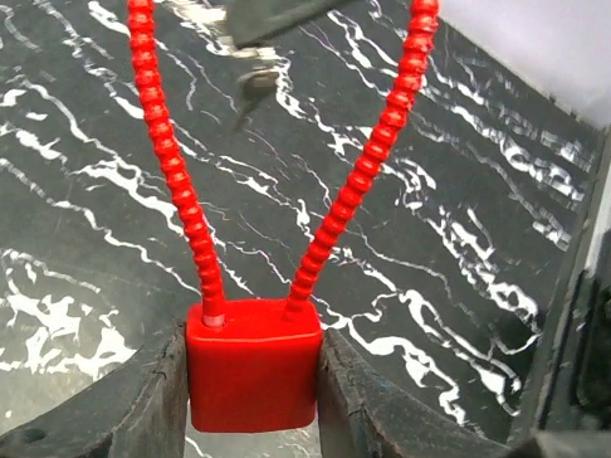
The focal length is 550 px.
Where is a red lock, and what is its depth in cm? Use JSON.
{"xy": [252, 357], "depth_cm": 12.8}
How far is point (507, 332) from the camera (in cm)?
40.2
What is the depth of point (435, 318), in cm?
38.6
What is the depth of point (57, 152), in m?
0.342
